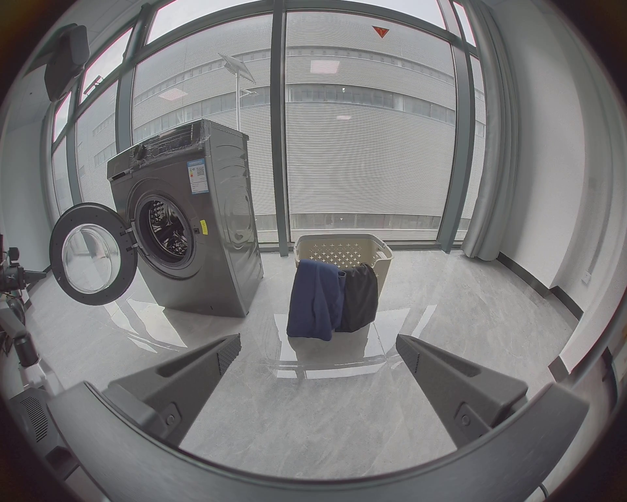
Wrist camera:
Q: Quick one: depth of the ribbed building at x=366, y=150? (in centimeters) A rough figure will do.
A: 113cm, roughly.
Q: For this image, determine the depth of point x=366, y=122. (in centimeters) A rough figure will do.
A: Point x=366, y=122 sits about 102cm away.
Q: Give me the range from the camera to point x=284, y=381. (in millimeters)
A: Its depth is about 515mm.
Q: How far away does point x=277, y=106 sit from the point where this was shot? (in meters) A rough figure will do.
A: Depth: 0.85m.
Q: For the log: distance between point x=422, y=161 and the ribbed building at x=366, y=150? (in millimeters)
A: That's roughly 506mm.
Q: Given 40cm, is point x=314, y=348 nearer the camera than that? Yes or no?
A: no
